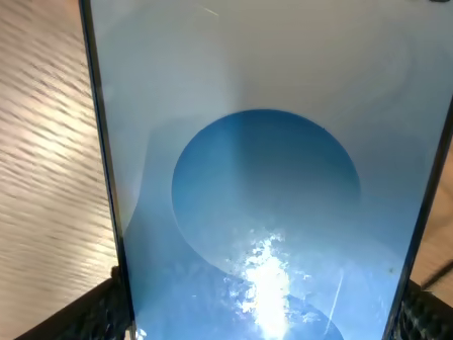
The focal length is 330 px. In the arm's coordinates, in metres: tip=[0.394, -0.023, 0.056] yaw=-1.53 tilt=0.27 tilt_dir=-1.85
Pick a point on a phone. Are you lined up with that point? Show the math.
Phone: at (291, 221)
Where the gripper would land: (257, 298)
Gap right in the picture ≈ 0.008 m
Gap up in the picture ≈ 0.029 m
Picture right, in the arm's axes = (cos(yaw), sin(yaw)) = (cos(-1.53), sin(-1.53)) = (0.041, -0.999)
Picture up, in the arm's axes = (-sin(yaw), cos(yaw)) = (0.999, 0.041)
Move = gap right × picture right + gap up × picture up = 0.008 × (0.041, -0.999) + 0.029 × (0.999, 0.041) = (0.029, -0.007) m
Target = tip + move = (0.394, -0.023) + (0.029, -0.007) = (0.423, -0.030) m
Length of the move = √(0.029² + (-0.007)²) = 0.030 m
Lined up (within 0.02 m)? 0.030 ≥ 0.02, so no
